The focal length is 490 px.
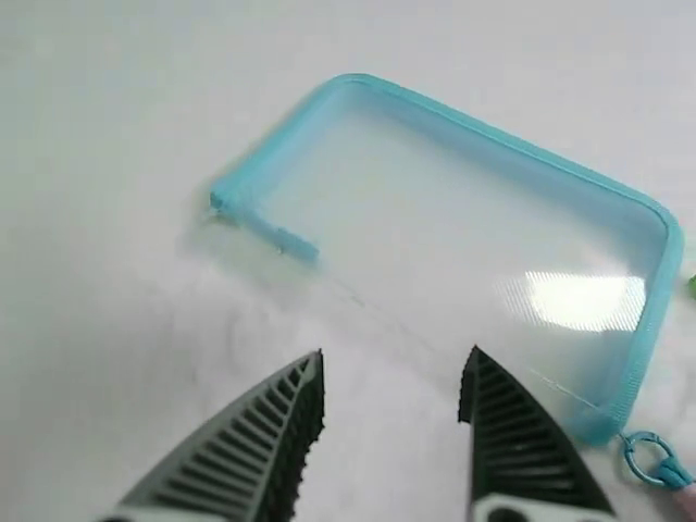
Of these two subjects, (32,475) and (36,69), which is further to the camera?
(36,69)

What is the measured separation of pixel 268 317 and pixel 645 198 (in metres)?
0.213

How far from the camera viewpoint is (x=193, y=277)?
0.266 metres

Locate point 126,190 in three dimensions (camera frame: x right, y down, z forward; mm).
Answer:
(-125, -42, 279)

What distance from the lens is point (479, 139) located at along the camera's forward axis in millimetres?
287

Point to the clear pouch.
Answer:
[468,208]

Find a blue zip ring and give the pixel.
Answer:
(651, 458)

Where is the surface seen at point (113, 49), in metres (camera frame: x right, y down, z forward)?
(-0.153, -0.141, 0.322)

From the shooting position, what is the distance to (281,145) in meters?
0.289

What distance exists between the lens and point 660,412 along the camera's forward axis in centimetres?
22.9

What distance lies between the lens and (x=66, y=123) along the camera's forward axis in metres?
0.298

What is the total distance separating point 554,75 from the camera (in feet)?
0.973

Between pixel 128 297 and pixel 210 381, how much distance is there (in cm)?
6.4

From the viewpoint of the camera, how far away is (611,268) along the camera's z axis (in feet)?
0.836

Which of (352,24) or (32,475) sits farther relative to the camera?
(352,24)

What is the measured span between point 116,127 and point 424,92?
0.613 ft

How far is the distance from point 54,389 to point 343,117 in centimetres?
21.2

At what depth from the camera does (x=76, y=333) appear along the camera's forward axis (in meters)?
0.250
